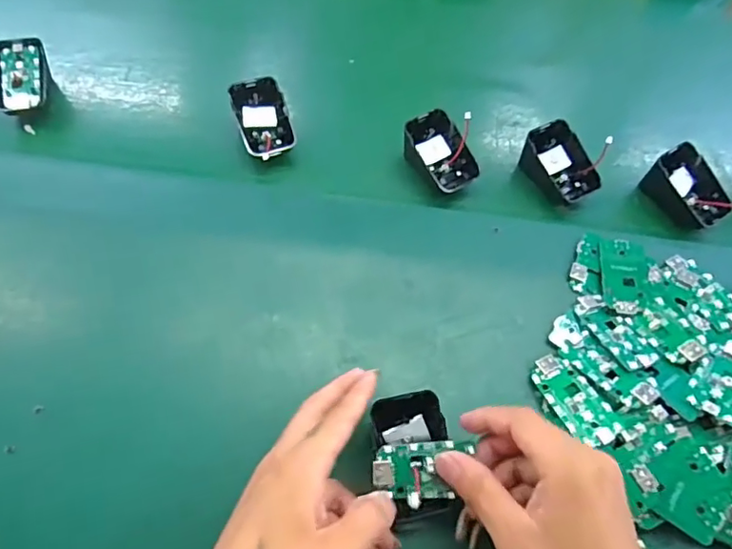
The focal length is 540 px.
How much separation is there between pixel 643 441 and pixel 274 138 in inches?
13.96

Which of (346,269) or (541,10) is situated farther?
(541,10)

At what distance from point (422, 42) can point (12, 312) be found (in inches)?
21.72

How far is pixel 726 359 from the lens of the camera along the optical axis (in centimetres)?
37.6

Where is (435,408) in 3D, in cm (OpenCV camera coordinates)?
(4.2, 8.1, 33.5)

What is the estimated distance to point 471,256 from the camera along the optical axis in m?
0.43

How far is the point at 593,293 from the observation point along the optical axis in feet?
1.37

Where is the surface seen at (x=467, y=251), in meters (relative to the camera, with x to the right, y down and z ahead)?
(0.079, -0.019, 0.428)

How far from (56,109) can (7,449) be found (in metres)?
0.30

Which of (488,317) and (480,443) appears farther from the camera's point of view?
(488,317)

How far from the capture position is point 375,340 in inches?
15.37

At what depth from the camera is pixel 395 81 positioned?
69.3 cm

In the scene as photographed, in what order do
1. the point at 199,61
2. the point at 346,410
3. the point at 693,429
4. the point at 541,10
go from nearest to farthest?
the point at 346,410
the point at 693,429
the point at 199,61
the point at 541,10

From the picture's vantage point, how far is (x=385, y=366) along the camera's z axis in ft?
1.24

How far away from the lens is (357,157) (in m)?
0.69

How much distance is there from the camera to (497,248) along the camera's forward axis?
431 mm

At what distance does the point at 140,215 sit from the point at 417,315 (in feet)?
0.79

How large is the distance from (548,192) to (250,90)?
26.7 centimetres

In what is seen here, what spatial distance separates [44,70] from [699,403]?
0.58 metres

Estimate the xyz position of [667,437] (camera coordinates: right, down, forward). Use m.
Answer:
(0.191, 0.103, 0.354)

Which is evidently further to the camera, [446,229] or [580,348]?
[446,229]

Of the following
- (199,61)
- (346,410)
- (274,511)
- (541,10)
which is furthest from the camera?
(541,10)

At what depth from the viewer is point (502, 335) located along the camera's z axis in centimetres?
40.1
